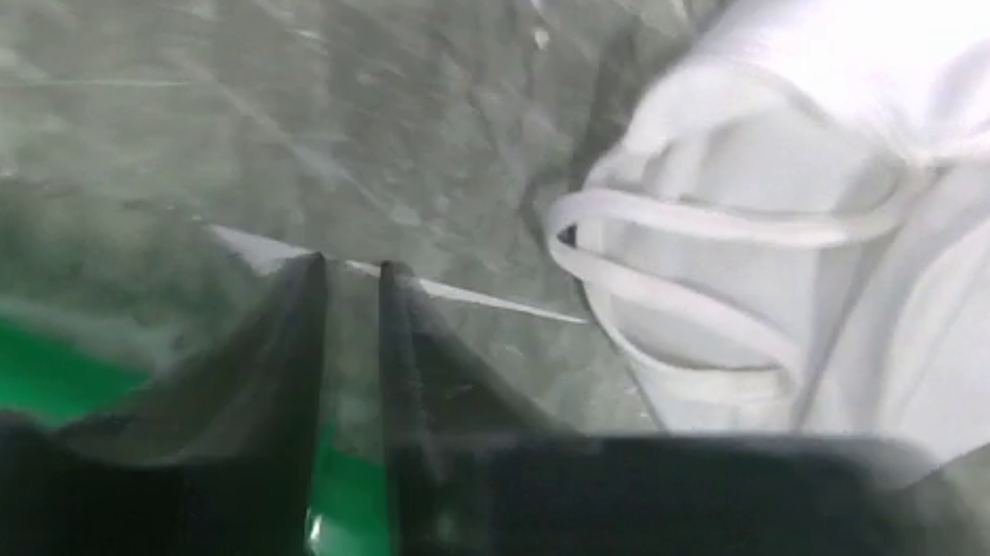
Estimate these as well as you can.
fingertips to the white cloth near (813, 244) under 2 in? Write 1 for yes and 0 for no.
0

